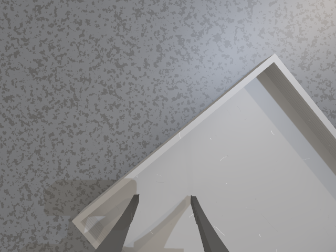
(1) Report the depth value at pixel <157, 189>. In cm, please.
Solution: 14.9
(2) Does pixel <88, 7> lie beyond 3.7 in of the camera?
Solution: Yep.
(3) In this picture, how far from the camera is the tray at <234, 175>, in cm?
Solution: 14.9
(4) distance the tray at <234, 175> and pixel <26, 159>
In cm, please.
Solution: 19.0
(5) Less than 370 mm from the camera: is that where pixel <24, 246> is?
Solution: Yep.
